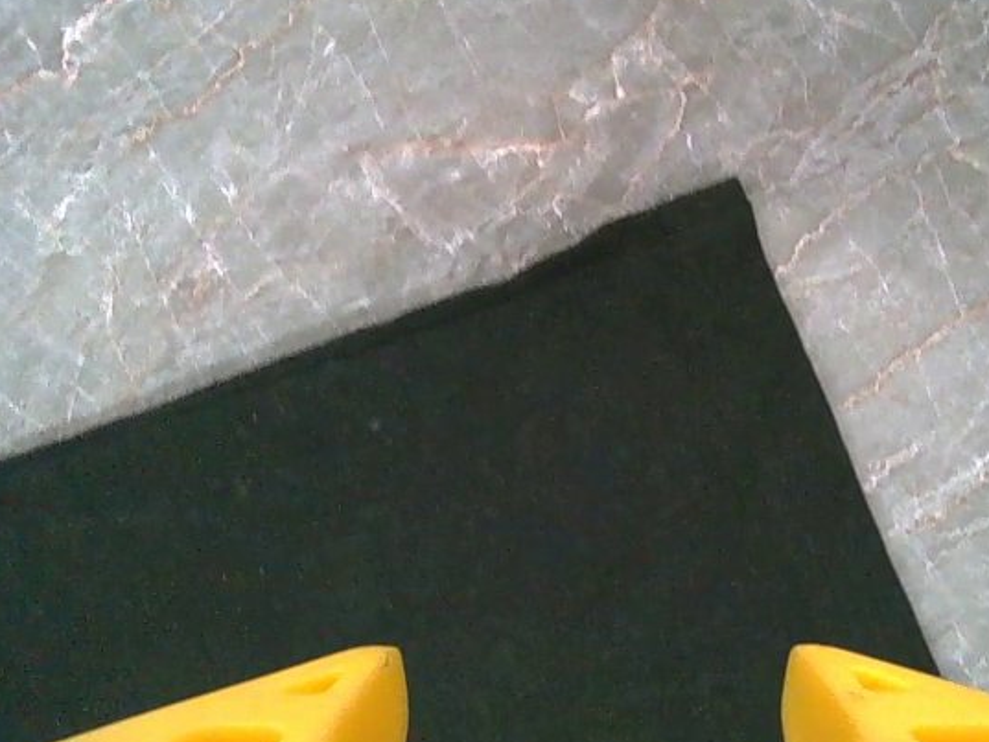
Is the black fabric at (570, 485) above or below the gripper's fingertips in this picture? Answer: Above
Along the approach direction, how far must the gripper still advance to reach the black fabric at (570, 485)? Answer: 0.081 m
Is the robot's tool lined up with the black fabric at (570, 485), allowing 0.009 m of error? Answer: No
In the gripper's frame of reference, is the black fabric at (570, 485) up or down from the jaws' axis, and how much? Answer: Down 0.020 m
